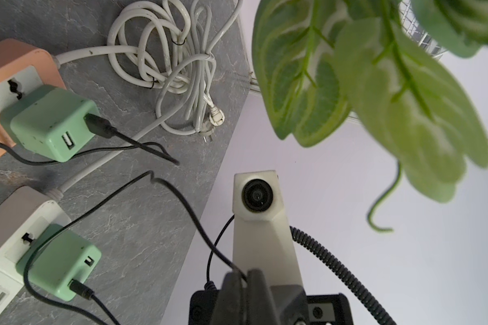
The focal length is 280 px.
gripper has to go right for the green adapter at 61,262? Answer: No
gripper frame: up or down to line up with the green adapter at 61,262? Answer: You'd move down.
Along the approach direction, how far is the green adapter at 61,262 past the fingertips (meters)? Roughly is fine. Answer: I'd say 0.09 metres.
